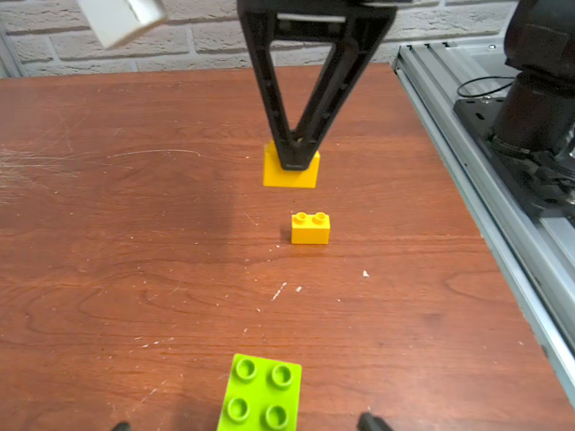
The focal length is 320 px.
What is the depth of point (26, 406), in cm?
20.9
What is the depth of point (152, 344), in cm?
22.8
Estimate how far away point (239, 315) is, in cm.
23.7
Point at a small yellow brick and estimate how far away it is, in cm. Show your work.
Pixel: (311, 228)
Edges: (292, 228), (330, 228)
Span in pixels = 330 − 292 = 38 px
Actual span ≈ 3.1 cm
Depth = focal length × actual span / span in pixels = 320 × 3.1 / 38 = 26.1 cm
